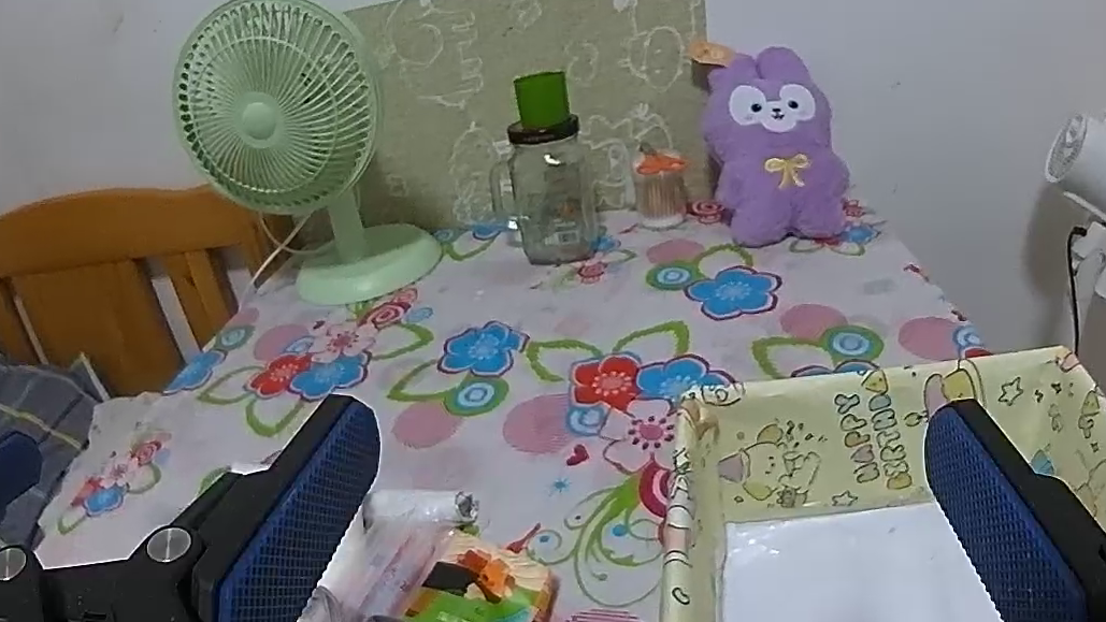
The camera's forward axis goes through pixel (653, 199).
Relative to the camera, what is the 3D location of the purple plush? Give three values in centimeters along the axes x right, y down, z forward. 11.7, -10.1, 66.3
